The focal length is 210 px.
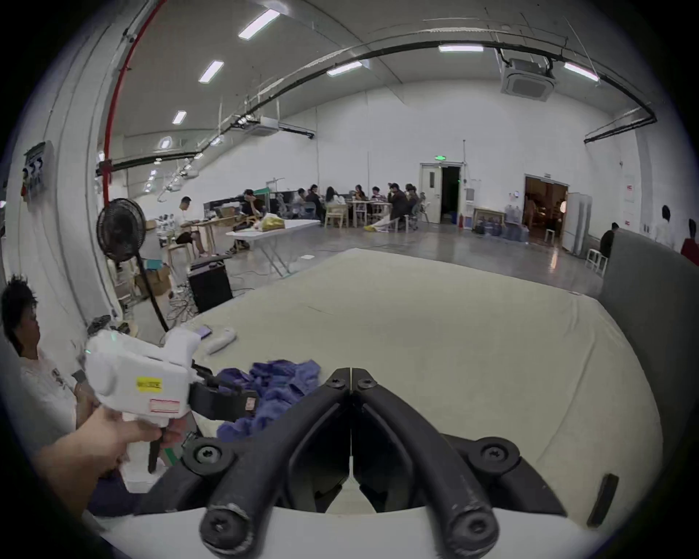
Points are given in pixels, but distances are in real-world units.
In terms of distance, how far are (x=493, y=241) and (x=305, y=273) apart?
195.34 inches

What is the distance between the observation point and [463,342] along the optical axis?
0.588 meters

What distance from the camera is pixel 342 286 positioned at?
1016 millimetres

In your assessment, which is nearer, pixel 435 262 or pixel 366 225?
pixel 435 262

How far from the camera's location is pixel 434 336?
2.090 feet

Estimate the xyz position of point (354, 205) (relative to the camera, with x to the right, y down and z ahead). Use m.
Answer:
(0.123, -2.017, 5.368)

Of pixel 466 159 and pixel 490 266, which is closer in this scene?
pixel 490 266

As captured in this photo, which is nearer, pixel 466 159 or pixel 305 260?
pixel 305 260

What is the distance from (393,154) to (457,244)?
13.002 ft

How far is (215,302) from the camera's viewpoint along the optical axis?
5.260 feet

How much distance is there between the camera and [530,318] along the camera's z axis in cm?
64.6

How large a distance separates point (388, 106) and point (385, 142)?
1.363 meters

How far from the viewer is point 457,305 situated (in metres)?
0.802

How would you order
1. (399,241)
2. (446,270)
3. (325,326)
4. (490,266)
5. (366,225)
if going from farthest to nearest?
(366,225), (399,241), (490,266), (446,270), (325,326)

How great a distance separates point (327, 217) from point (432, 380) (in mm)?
5477

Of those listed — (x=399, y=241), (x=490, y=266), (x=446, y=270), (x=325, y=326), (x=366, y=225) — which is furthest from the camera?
(x=366, y=225)

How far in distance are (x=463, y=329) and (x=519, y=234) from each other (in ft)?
18.678

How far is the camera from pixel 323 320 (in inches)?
29.57

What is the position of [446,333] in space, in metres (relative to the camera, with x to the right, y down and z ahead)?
(0.327, 0.183, 0.639)

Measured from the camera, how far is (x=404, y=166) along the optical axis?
5819 mm

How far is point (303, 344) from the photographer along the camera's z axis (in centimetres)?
62.7

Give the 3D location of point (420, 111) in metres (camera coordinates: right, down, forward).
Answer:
(2.223, -5.254, 4.820)

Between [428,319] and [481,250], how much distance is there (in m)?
3.625
